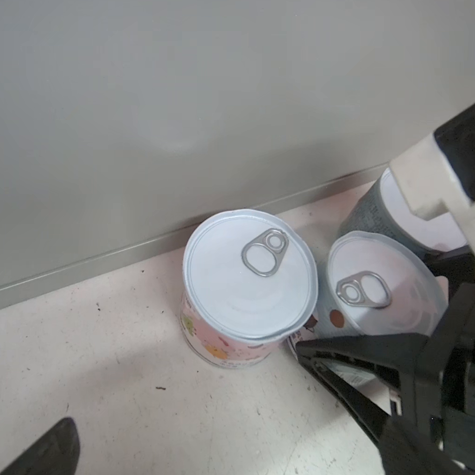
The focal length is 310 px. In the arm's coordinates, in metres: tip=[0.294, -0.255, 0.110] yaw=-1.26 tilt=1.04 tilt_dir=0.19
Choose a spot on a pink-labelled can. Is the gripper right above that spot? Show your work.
Pink-labelled can: at (249, 267)
Where the gripper would land: (190, 454)
Offset right in the picture ≈ 0.021 m
Offset up in the picture ≈ 0.081 m
Picture right, in the arm's axes = (cos(yaw), sin(yaw)) = (cos(-1.26), sin(-1.26)) = (0.306, -0.952)
Picture up, in the arm's axes = (-sin(yaw), cos(yaw)) = (0.952, 0.306)
Move = offset right × picture right + offset up × picture up = 0.021 × (0.306, -0.952) + 0.081 × (0.952, 0.306) = (0.084, 0.005) m
New position = tip + move = (0.294, -0.255) + (0.084, 0.005) = (0.378, -0.250) m
Length of the move = √(0.084² + 0.005²) = 0.084 m
Lined up (within 0.02 m)? 0.084 ≥ 0.02, so no
